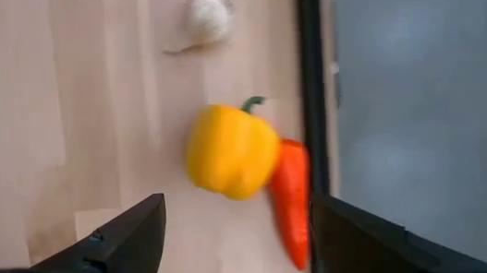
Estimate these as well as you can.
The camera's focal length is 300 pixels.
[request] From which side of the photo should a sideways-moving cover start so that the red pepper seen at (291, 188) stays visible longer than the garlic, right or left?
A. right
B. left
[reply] B
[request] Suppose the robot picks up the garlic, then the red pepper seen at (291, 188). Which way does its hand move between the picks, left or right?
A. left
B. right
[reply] B
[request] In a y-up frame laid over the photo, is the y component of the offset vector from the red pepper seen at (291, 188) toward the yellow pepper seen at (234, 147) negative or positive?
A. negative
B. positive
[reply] B
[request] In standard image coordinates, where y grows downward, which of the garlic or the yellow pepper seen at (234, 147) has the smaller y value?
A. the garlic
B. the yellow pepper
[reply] A
